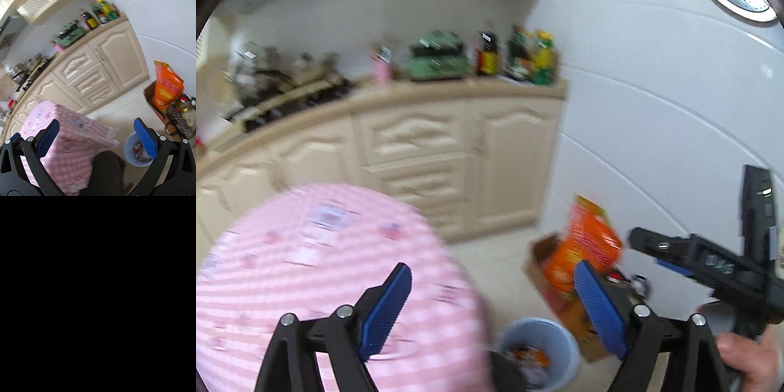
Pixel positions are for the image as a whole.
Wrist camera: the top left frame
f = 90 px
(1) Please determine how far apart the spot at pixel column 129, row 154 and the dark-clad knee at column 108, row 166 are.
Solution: 30.5 cm
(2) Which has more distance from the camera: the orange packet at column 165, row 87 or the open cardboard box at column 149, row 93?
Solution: The open cardboard box
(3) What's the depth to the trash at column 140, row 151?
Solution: 59.2 cm
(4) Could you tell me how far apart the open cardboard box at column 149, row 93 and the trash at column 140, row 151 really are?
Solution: 51.5 cm
